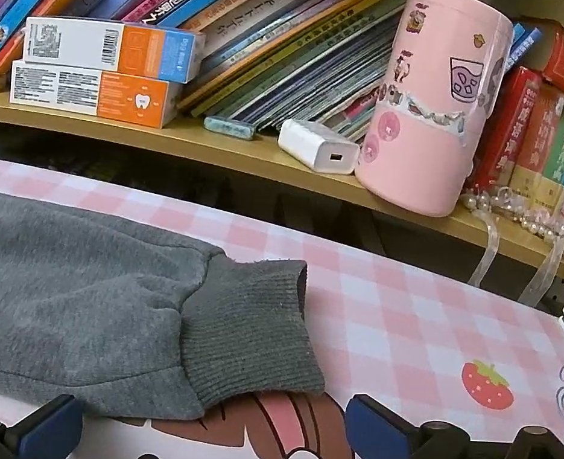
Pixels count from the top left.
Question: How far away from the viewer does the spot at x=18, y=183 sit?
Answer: Approx. 0.284 meters

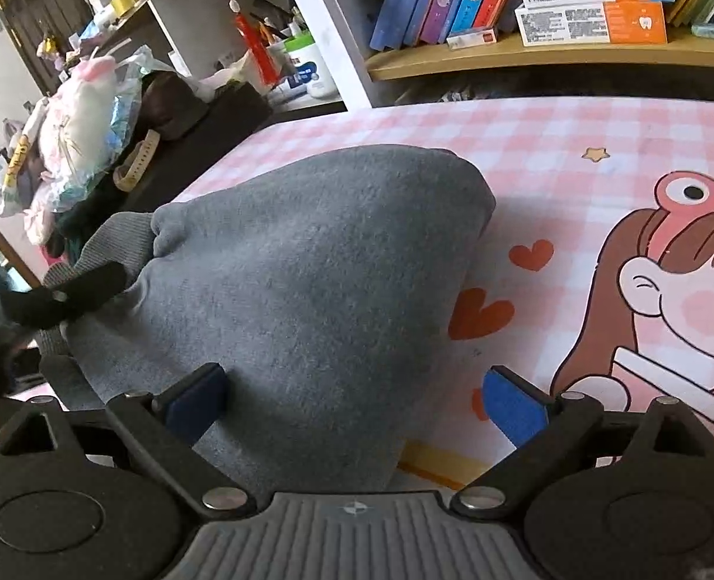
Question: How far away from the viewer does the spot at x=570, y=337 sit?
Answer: Approx. 0.173 meters

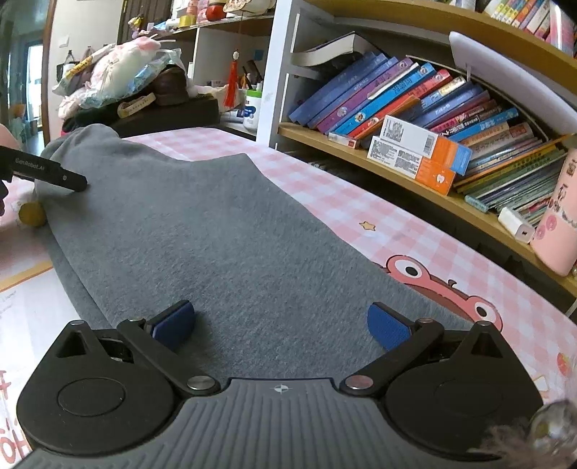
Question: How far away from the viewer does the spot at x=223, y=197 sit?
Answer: Approx. 0.225 meters

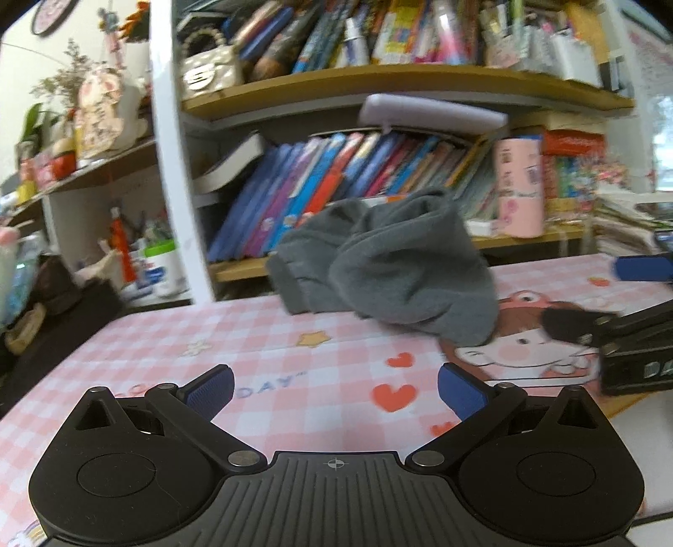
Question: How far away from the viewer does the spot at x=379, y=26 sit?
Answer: Approx. 0.406 meters

